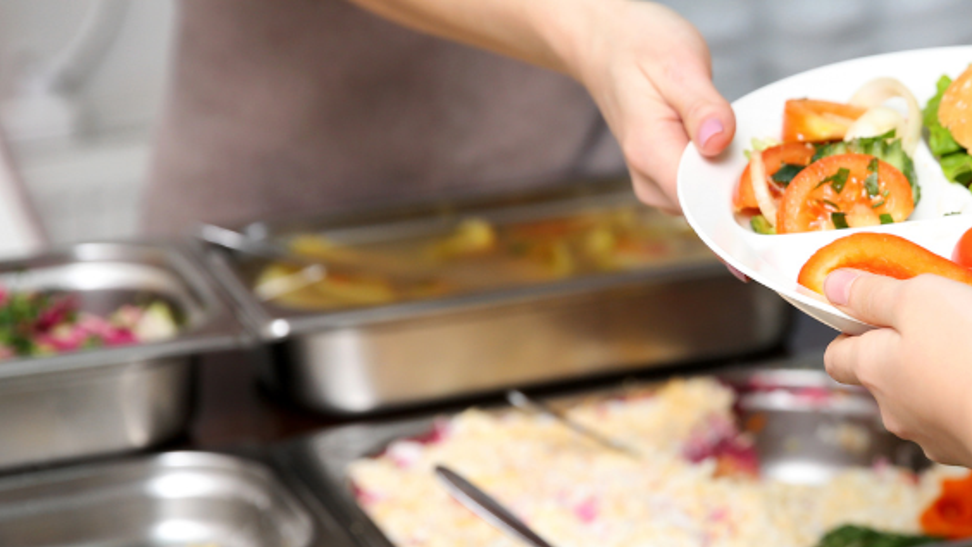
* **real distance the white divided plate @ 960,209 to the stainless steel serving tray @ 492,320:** 25.7 centimeters
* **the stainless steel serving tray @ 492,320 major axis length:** 25.9 centimeters
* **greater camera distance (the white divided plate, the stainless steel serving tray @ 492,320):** the stainless steel serving tray
